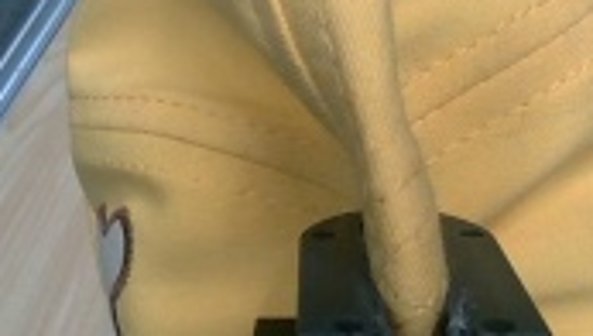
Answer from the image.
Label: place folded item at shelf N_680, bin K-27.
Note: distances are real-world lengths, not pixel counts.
**how far the point at (563, 5) from the point at (574, 293)**
Close to 5 centimeters.

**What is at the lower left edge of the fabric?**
It is a pale heart-shaped patch with a dark reddish-brown outline.

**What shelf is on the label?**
The label gives shelf N_680.

**Camera-to-point at (574, 293) range?**
Roughly 13 centimeters.

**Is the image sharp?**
No, the image is somewhat soft and blurry.

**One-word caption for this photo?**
Fabric

